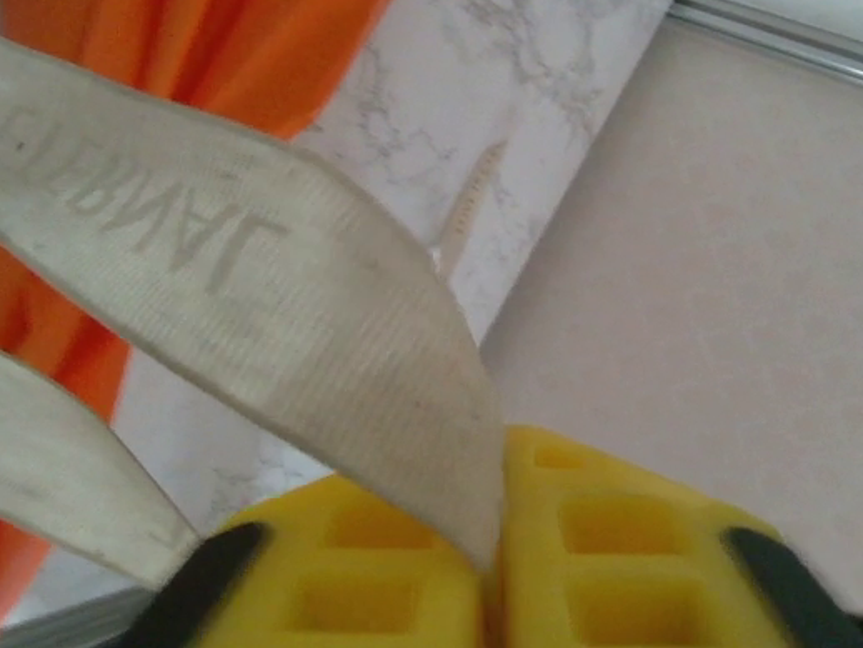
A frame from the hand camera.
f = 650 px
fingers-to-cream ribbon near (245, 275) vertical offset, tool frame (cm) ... up: 4.1
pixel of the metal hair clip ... not visible
